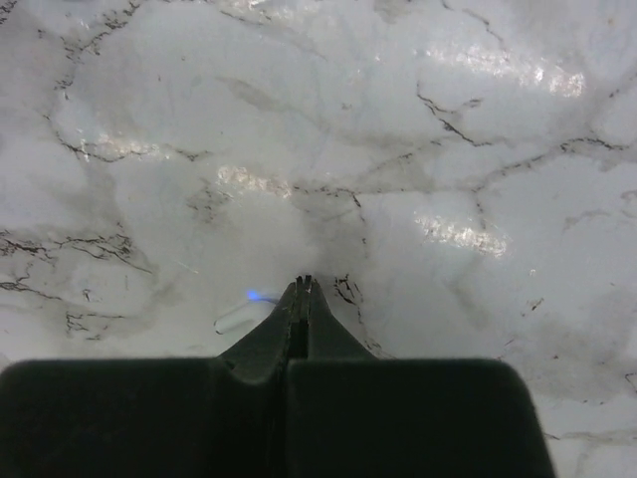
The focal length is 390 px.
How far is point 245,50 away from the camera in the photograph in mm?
122

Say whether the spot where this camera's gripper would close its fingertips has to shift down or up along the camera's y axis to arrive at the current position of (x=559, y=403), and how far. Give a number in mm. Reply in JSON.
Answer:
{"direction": "down", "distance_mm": 48}

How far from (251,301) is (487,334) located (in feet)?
0.307

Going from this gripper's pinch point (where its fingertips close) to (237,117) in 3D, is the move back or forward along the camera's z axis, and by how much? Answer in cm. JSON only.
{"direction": "back", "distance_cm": 1.9}

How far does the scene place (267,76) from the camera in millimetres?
124

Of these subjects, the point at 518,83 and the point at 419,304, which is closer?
the point at 518,83

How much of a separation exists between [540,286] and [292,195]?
3.80 inches

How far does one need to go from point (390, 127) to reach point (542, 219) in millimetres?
61

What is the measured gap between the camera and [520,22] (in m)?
0.112

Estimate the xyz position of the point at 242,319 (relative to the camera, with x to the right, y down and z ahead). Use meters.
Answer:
(-0.032, 0.032, 0.160)

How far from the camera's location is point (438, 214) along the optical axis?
0.446 feet

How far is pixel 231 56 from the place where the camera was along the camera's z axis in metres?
0.123

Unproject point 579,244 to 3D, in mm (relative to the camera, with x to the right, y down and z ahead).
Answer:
(90, 1, 135)

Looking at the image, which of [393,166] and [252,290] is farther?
[252,290]

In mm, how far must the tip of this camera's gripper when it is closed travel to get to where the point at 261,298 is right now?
19

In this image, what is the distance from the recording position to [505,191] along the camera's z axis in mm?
131

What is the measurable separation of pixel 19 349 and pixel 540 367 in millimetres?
229

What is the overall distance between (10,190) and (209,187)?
3.15 inches

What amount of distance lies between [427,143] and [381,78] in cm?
2.6

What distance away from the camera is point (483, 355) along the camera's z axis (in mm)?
156

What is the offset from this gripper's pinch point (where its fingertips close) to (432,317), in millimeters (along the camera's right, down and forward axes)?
(49, 10, 2)

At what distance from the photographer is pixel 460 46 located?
0.116 m

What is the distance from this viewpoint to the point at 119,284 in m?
0.160

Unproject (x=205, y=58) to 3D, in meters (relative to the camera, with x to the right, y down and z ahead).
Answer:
(-0.037, -0.058, 0.124)
